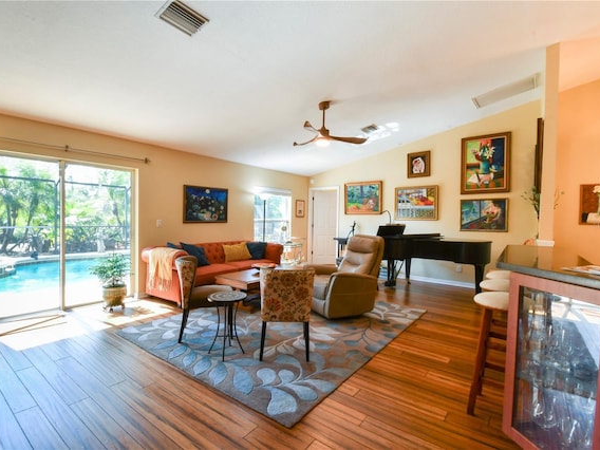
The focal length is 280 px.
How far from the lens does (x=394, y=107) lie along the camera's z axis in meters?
4.26

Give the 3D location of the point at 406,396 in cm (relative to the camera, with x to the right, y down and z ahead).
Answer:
(79, 128, 210)

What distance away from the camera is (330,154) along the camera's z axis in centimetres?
628

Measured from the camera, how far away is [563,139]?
4.62m

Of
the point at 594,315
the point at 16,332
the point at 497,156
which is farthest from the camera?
the point at 497,156

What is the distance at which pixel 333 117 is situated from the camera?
433cm

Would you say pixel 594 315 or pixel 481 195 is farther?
pixel 481 195

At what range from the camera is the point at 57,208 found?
3.69m

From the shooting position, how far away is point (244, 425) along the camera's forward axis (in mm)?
1757

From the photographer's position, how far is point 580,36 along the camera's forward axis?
3.10m

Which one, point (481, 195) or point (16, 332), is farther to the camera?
point (481, 195)

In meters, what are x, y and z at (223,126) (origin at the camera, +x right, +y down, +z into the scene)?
(-1.15, -1.48, 4.14)

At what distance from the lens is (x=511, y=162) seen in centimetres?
510

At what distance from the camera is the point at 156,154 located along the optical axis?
15.2 feet

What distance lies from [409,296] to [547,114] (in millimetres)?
3055

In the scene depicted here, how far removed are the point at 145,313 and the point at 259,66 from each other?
3.42 metres

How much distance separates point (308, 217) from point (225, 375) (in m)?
5.94

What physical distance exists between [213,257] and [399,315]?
10.8ft

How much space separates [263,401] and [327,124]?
3.99 metres

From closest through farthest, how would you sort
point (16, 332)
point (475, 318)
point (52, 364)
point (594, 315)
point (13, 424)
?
point (594, 315) < point (13, 424) < point (52, 364) < point (16, 332) < point (475, 318)

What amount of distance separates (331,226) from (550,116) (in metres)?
5.06

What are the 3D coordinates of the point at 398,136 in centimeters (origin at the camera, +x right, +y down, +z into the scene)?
(200, -179, 573)
